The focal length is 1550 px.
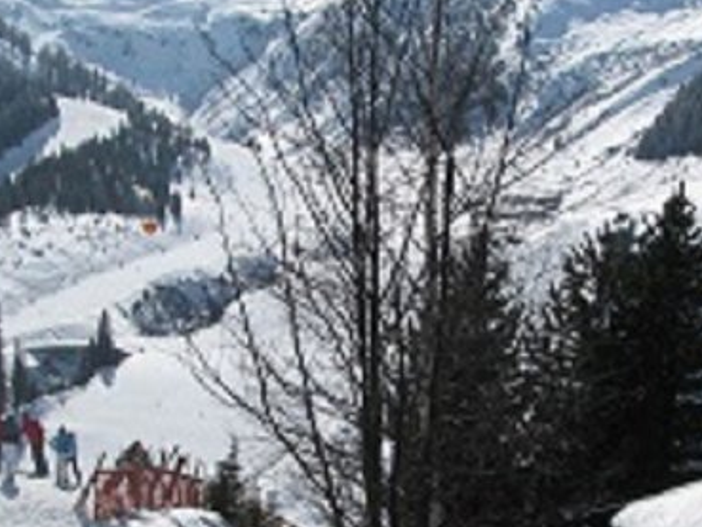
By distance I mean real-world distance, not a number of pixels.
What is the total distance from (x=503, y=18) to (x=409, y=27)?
90 cm

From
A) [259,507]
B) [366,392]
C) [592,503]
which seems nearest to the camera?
[366,392]

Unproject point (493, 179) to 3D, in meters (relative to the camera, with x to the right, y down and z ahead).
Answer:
(1.31, -0.76, 14.26)

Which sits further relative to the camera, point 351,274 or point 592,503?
point 592,503

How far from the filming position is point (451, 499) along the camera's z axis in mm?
15241

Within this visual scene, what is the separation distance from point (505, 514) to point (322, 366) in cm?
250

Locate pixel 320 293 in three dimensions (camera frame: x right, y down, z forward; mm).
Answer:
(-285, 287, 14584)

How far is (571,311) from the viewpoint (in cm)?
2549

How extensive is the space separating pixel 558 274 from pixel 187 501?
49.3 feet

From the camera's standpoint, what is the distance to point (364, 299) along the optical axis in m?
14.0

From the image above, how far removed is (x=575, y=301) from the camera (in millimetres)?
25189

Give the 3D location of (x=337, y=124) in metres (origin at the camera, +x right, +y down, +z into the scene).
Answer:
(-0.12, -1.27, 14.36)

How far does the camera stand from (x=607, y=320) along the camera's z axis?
24031mm

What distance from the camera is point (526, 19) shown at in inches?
555

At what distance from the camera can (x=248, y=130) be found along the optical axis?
593 inches

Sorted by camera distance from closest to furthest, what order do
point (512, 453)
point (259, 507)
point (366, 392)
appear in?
point (366, 392) < point (512, 453) < point (259, 507)

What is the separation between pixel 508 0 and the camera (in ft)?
47.1

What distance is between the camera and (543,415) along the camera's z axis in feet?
68.1

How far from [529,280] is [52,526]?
14231 millimetres

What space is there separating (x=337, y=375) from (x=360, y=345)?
6.51 feet

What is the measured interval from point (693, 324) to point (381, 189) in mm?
10694
